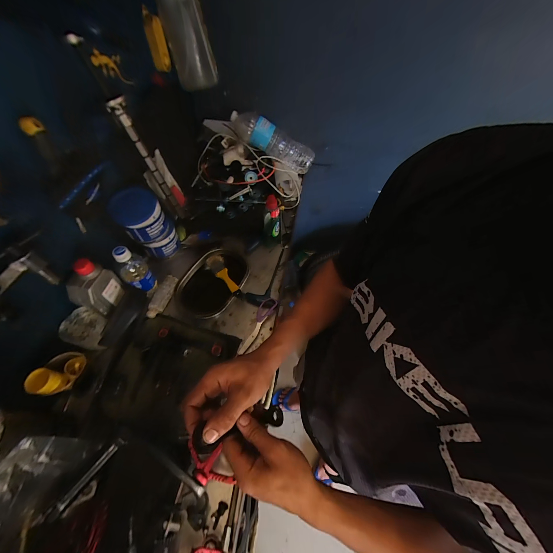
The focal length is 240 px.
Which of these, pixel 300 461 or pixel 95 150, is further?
pixel 95 150

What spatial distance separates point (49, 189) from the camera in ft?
1.357

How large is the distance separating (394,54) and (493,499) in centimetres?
78.7

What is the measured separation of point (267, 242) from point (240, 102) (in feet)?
1.427

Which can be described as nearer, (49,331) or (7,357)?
(7,357)

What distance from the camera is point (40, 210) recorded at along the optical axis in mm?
402

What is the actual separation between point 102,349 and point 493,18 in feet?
4.335

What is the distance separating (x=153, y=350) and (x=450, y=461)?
0.554 m

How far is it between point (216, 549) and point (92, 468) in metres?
0.249

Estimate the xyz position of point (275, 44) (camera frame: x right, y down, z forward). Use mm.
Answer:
(-2, -395, 404)

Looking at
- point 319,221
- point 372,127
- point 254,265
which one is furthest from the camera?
point 319,221

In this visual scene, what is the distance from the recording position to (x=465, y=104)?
83.9 cm

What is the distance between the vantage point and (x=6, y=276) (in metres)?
0.362

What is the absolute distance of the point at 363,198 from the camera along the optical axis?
1.105 m

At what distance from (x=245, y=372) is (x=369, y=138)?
0.873m

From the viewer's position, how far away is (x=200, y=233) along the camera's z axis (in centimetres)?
72.7

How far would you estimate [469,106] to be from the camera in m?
0.851

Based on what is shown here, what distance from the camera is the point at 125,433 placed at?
44.5 cm

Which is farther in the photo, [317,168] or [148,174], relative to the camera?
[317,168]

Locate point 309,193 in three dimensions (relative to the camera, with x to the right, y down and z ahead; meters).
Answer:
(0.146, -0.368, 1.058)

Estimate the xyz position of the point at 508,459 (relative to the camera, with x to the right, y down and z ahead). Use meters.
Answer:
(0.149, 0.118, 0.153)

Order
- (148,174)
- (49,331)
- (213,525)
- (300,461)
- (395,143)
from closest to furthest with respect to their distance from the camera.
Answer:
(300,461) → (213,525) → (49,331) → (148,174) → (395,143)

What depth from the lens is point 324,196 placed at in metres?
1.078
